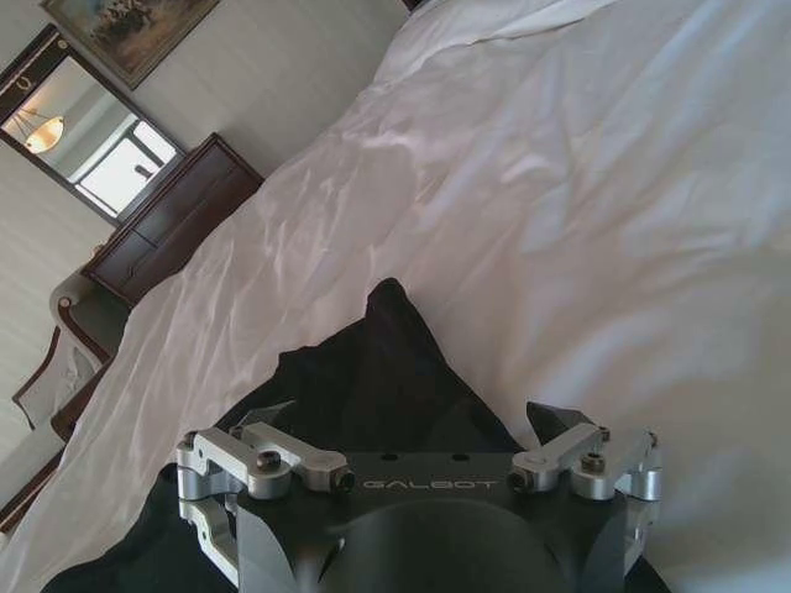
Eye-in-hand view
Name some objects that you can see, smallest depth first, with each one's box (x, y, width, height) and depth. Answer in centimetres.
white bed sheet: [0, 0, 791, 592], 33.5 cm
black cloth: [44, 279, 476, 314], 34.4 cm
wooden armchair: [0, 273, 129, 261], 277.7 cm
dark wooden dresser: [82, 133, 181, 173], 287.2 cm
dark framed mirror: [0, 25, 184, 200], 290.3 cm
framed painting: [42, 0, 178, 89], 292.1 cm

